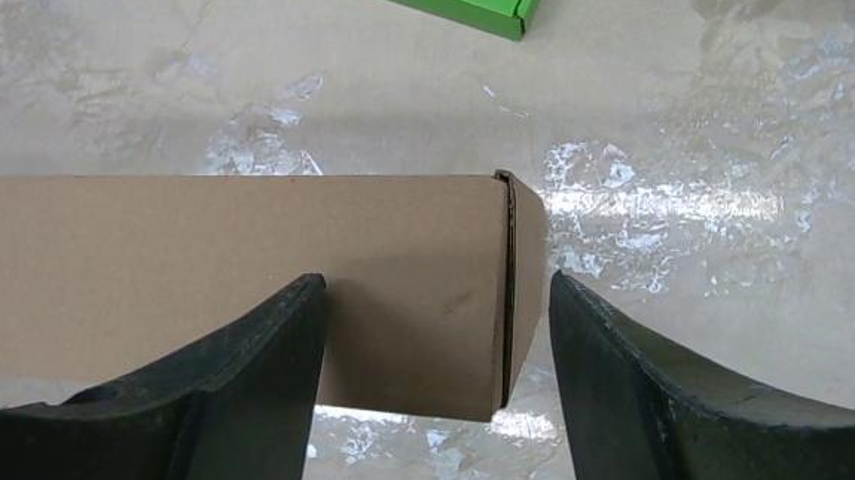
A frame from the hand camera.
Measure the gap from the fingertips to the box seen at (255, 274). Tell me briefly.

Right now, the box seen at (255, 274) is 5.1cm from the gripper tips.

